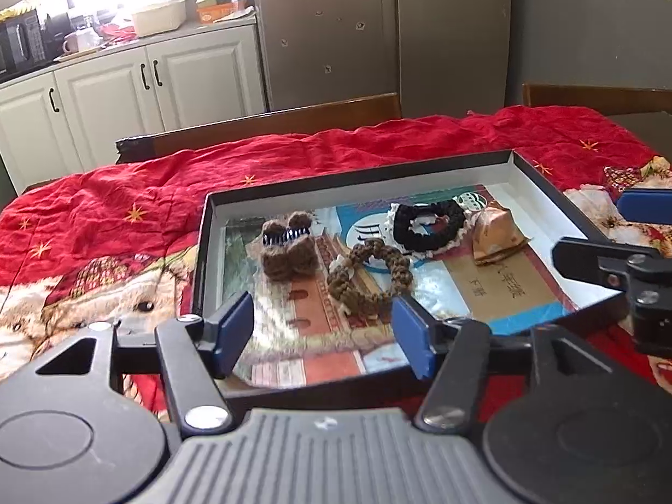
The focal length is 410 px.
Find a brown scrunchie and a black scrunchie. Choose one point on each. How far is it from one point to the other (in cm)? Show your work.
Brown scrunchie: pixel (366, 304), depth ≈ 27.2 cm
Black scrunchie: pixel (448, 208), depth ≈ 33.9 cm
Offset across the image ≈ 10.1 cm
Depth offset = 33.9 - 27.2 = 6.7 cm
Distance = √(offset across the image² + depth offset²) = √(10.1² + 6.7²) = 12.1 cm
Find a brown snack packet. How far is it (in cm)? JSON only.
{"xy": [497, 238], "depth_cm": 30.6}
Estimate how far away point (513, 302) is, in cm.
27.7
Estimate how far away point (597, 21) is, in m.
0.968
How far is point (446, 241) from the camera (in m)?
0.320
